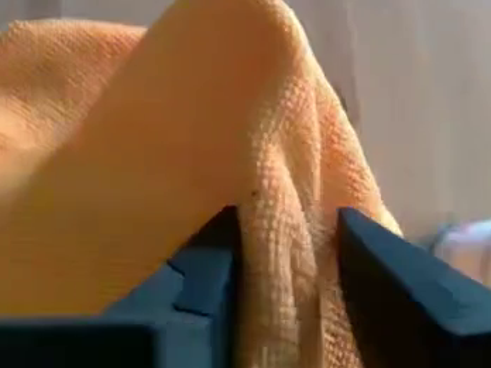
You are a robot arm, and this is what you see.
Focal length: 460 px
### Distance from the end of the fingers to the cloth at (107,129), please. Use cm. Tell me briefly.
approx 6.2 cm

